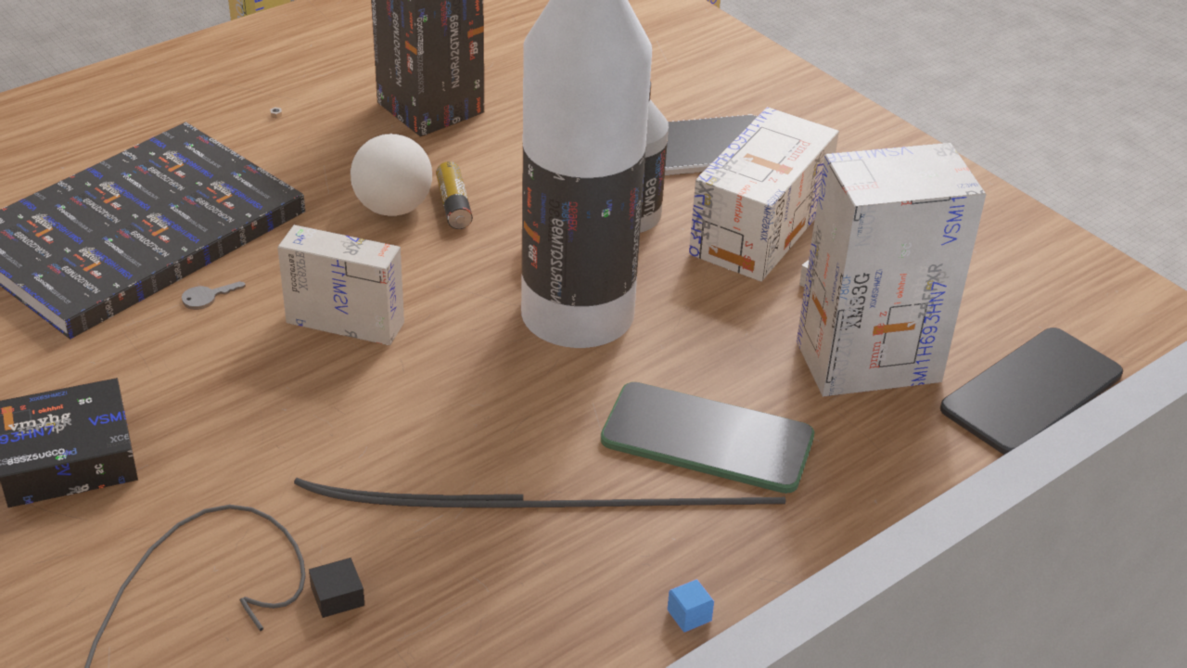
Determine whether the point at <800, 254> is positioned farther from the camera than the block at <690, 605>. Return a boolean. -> true
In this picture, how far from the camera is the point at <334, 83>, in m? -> The distance from the camera to the point at <334, 83> comes out to 1.49 meters.
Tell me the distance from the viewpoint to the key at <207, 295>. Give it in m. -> Along the camera's viewing axis, the key at <207, 295> is 1.23 meters out.
